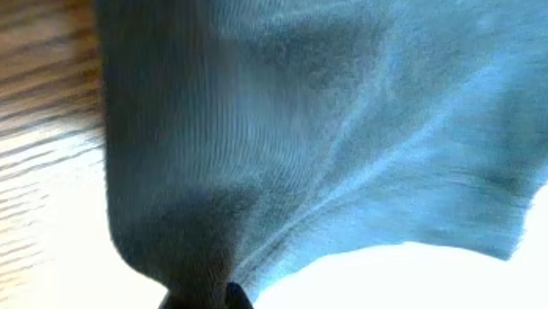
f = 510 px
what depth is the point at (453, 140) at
142 millimeters.
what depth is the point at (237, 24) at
93 millimeters.
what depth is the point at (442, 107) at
129 millimeters.
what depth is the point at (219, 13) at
90 millimeters.
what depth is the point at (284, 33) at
99 millimeters.
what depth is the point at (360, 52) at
109 millimeters.
